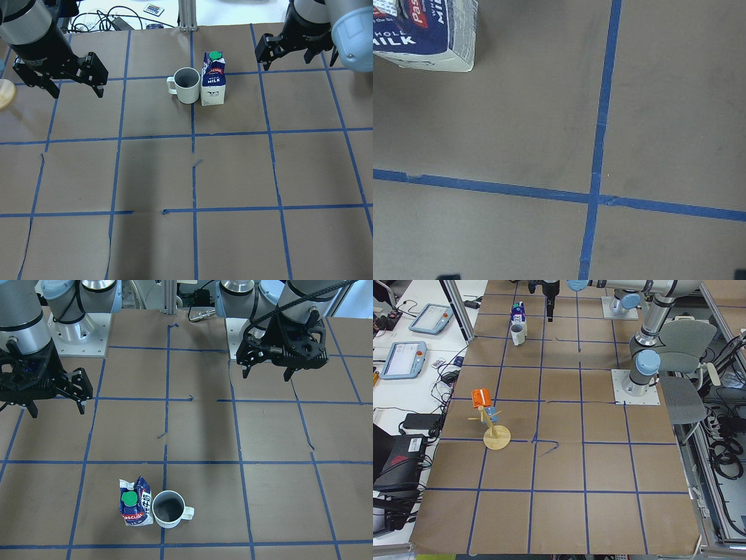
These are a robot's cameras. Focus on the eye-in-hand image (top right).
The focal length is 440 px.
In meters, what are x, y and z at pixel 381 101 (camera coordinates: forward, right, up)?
(0.449, -0.180, 0.039)

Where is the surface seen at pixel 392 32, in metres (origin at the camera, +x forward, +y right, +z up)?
(0.279, -0.105, 0.068)

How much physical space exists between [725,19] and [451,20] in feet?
0.926

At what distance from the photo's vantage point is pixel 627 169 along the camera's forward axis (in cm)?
45.8

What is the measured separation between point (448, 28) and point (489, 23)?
119 mm

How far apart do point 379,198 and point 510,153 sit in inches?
5.48

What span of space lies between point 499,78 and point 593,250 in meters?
0.202

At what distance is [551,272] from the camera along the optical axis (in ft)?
1.509

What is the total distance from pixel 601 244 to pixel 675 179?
3.97 inches

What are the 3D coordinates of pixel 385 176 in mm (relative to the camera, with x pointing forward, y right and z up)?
(452, -176, -37)

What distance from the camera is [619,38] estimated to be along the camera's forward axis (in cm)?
45.2

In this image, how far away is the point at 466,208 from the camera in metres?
0.455

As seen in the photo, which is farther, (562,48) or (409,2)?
(562,48)

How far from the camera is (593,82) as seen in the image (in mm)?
453

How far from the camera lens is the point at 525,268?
45.9 centimetres

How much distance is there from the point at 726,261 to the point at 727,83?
18.4cm

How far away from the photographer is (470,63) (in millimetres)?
427

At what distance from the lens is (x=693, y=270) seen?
0.463 m

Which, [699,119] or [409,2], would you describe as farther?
[699,119]

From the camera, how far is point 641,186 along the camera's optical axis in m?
0.459
